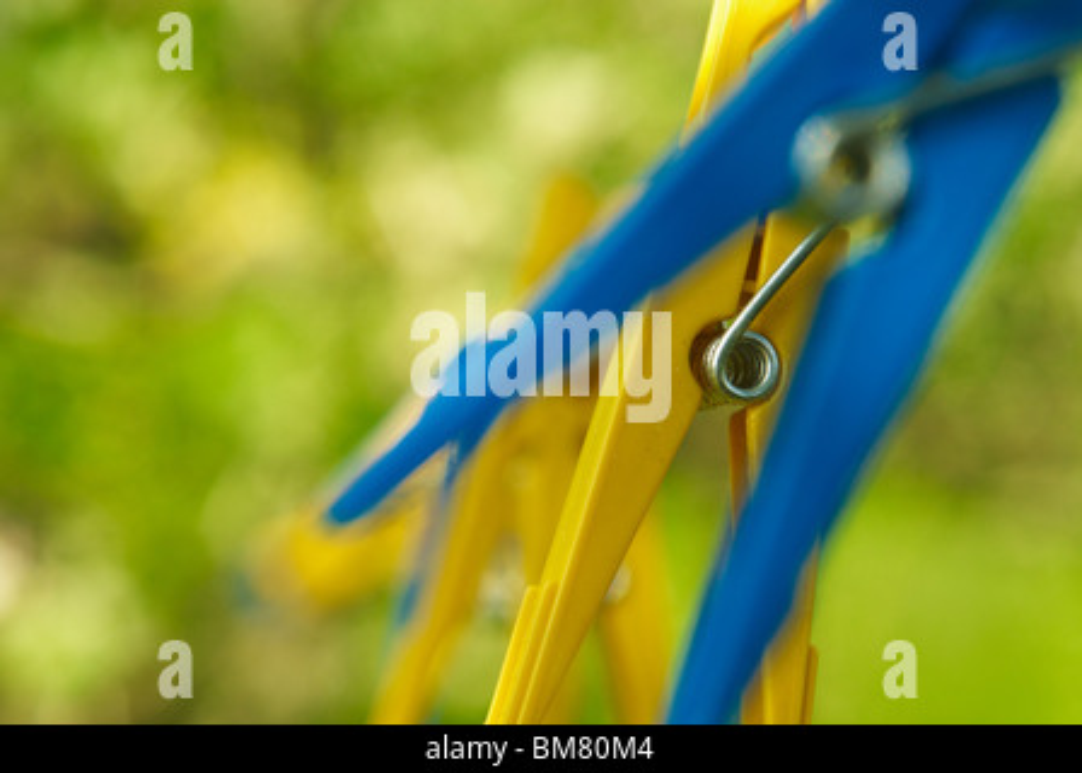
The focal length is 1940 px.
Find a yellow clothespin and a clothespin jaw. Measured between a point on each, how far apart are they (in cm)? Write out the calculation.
Yellow clothespin: at (527, 518), depth ≈ 21.3 cm
Clothespin jaw: at (858, 378), depth ≈ 15.7 cm
Offset across the image ≈ 3.1 cm
Depth offset = 21.3 - 15.7 = 5.6 cm
Distance = sqrt(offset across the image^2 + depth offset^2) = sqrt(3.1^2 + 5.6^2) = 6.4 cm
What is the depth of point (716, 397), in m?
0.164
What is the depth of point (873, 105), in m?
0.155
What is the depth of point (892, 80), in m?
0.156
